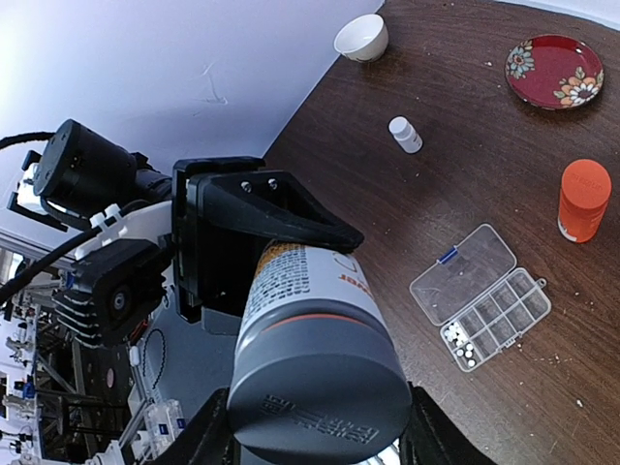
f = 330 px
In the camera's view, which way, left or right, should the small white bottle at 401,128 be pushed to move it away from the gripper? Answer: right
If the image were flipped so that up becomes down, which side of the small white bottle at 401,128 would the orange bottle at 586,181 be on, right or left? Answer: right
